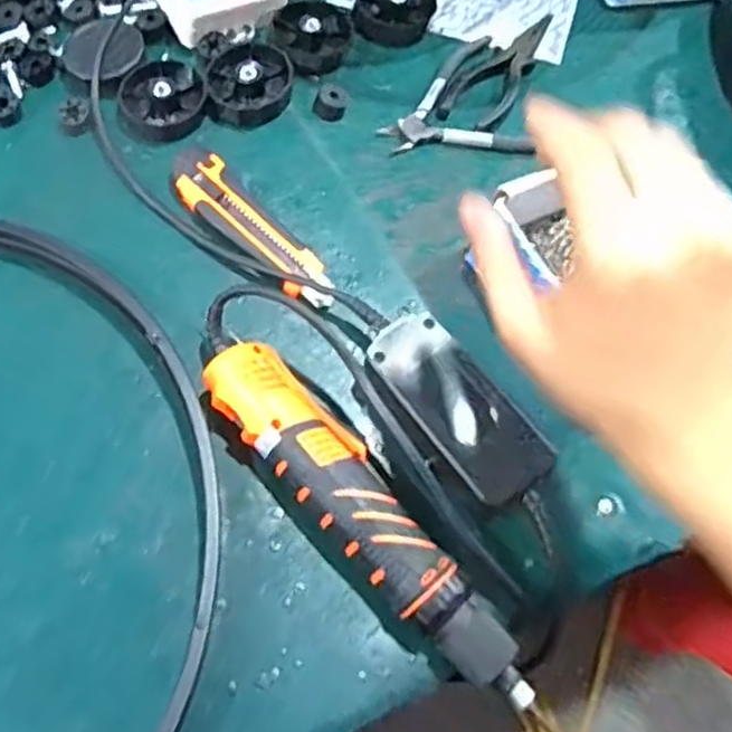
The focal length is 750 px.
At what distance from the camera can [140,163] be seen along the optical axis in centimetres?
53.6

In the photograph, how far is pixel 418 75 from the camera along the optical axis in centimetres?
60.1

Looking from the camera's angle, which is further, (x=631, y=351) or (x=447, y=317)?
(x=447, y=317)

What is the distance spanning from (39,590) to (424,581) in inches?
8.44

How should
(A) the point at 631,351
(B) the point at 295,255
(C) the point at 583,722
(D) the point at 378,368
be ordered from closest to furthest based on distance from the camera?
(A) the point at 631,351, (D) the point at 378,368, (B) the point at 295,255, (C) the point at 583,722

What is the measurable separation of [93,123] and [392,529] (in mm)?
369

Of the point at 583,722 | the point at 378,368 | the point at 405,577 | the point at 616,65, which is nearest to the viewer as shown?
the point at 405,577

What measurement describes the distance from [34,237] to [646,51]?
523 millimetres

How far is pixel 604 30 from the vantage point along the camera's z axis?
26.06 inches

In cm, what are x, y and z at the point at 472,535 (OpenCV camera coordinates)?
(5.6, 9.5, 46.6)

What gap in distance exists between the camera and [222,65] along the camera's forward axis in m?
0.564

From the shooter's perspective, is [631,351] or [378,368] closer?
[631,351]

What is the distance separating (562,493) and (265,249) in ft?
0.786

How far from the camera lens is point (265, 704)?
0.419m

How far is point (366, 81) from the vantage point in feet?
1.930

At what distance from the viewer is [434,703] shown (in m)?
1.105

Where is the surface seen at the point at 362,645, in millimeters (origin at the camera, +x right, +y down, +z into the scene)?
(-6, 150, 438)

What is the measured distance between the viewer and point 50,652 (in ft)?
1.353

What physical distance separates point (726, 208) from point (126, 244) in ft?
1.205

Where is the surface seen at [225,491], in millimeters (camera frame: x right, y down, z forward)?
(-87, 74, 457)

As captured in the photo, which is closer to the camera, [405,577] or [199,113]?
[405,577]

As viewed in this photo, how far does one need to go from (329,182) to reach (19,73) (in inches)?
10.49

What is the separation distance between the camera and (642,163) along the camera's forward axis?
308 millimetres
